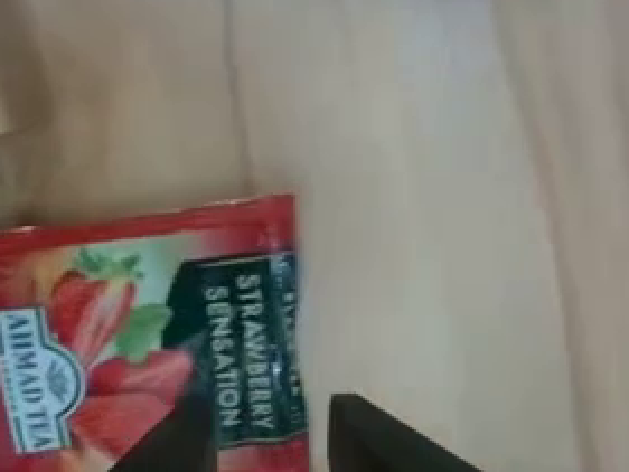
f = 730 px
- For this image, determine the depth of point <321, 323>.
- About 16.1 cm from the camera.
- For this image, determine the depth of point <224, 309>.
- About 14.8 cm from the camera.
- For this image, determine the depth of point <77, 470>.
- About 14.8 cm from the camera.
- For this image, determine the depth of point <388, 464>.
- About 8.1 cm from the camera.
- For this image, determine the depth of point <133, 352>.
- About 14.5 cm from the camera.
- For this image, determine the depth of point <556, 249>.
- About 16.6 cm from the camera.
